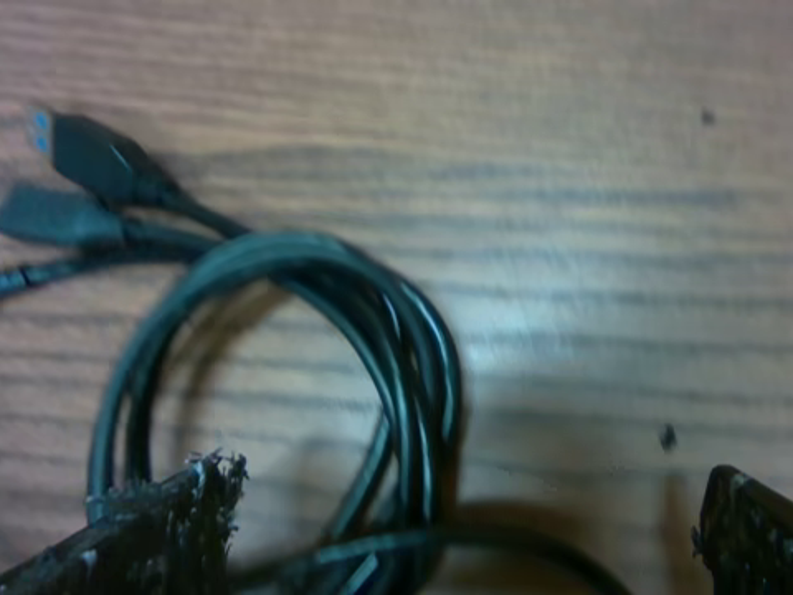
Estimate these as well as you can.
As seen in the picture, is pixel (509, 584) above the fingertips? no
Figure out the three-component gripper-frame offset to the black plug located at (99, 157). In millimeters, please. left by 100 mm, up by 46 mm and forward by 71 mm
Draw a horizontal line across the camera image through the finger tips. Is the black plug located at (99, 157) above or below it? above
